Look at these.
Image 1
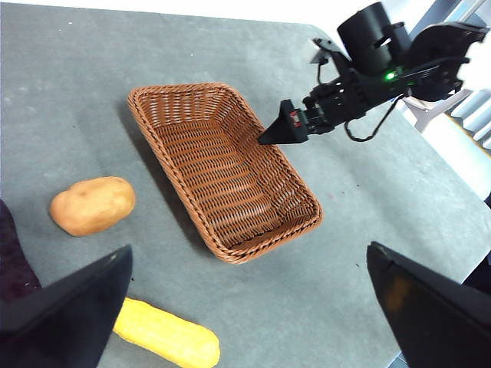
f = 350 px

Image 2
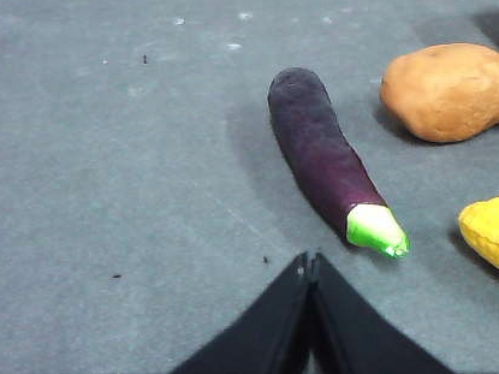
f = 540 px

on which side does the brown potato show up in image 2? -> right
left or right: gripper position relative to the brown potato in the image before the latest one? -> right
